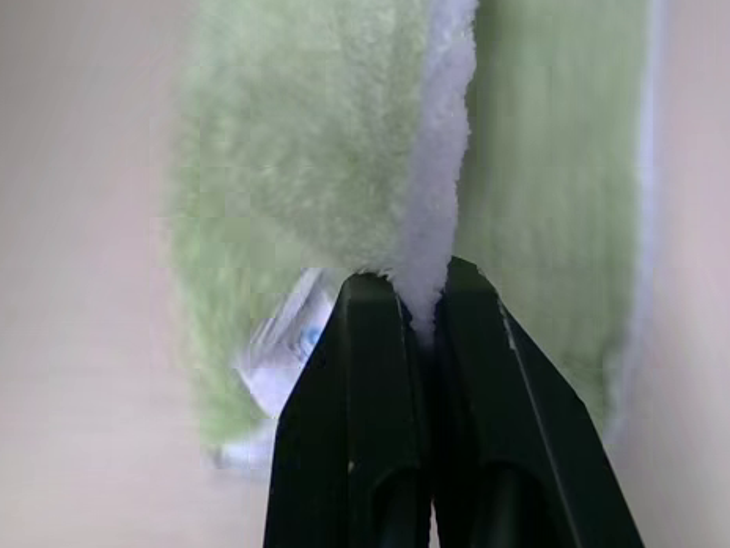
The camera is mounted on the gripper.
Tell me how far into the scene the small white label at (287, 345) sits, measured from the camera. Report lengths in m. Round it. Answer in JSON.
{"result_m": 0.12}
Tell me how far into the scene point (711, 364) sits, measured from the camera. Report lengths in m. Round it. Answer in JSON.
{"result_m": 0.18}
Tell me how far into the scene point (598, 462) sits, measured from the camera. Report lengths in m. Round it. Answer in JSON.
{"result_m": 0.06}
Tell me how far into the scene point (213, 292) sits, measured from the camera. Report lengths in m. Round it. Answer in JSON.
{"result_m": 0.13}
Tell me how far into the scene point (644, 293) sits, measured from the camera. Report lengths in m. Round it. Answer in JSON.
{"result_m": 0.17}
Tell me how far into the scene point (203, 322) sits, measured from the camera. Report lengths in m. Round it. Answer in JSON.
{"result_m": 0.13}
